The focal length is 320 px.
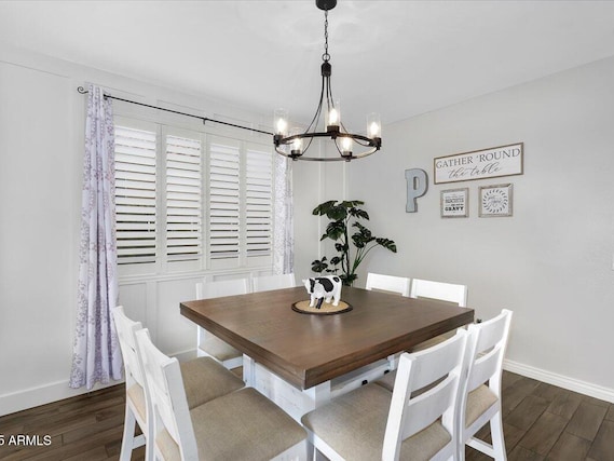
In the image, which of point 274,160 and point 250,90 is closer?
point 250,90

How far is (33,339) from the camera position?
2.56 meters

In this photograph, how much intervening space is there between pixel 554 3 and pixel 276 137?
6.20 feet

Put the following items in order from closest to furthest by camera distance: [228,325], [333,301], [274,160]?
1. [228,325]
2. [333,301]
3. [274,160]

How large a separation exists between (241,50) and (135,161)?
1401 millimetres

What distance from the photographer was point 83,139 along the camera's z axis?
8.99ft

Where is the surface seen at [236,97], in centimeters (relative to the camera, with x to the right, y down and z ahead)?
(-73, -140, 338)

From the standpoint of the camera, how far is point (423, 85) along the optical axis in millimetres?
3038

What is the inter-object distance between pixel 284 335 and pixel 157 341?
2236mm

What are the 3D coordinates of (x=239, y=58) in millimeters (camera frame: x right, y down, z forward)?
(-551, -1402, 2624)

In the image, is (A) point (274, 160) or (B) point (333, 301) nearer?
(B) point (333, 301)

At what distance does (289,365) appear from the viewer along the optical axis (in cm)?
114

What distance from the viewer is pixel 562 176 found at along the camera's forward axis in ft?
8.83

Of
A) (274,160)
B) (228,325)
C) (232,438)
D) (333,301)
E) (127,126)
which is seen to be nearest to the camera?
(232,438)

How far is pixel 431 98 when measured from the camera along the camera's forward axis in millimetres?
3326

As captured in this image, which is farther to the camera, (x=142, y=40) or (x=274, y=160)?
(x=274, y=160)

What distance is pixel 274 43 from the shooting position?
93.8 inches

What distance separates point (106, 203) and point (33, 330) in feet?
3.66

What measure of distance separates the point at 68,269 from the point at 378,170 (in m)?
3.48

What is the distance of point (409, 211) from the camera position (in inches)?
151

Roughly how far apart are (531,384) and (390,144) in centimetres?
296

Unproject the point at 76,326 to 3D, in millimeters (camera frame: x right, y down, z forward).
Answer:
(-1875, 782, 2665)

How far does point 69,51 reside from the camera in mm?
2553
